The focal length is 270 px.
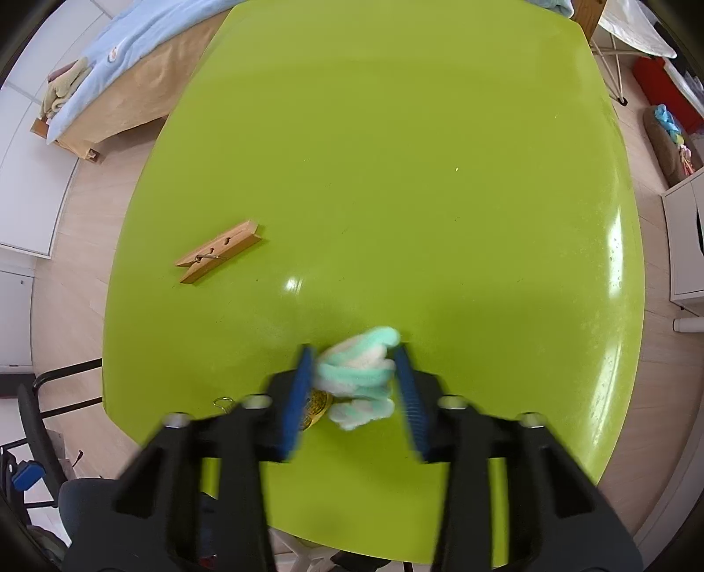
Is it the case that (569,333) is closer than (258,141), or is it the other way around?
(569,333)

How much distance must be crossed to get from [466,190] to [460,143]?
0.106ft

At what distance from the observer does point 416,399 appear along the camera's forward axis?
83mm

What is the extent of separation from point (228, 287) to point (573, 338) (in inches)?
7.97

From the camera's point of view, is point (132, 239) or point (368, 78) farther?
point (132, 239)

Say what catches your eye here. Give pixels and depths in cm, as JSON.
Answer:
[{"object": "peg", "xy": [219, 258], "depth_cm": 14.3}, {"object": "fuzzy wad", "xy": [359, 374], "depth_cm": 10.9}, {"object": "green table", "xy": [396, 154], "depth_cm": 14.1}]

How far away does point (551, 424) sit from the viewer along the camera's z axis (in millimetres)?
108

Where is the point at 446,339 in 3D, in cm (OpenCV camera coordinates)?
(4.6, 2.6, 12.5)

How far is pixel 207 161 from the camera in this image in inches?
6.56

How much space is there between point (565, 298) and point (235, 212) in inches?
7.95

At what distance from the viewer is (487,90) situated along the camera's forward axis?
0.136 m

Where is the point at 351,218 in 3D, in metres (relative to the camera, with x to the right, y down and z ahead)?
(0.000, -0.035, 0.141)

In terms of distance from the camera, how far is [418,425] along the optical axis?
0.245ft

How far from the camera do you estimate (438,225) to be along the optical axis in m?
0.132

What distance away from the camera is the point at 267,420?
7.3 centimetres

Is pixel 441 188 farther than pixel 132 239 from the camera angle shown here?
No

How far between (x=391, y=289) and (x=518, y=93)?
0.174 metres

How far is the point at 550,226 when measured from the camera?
0.121 m
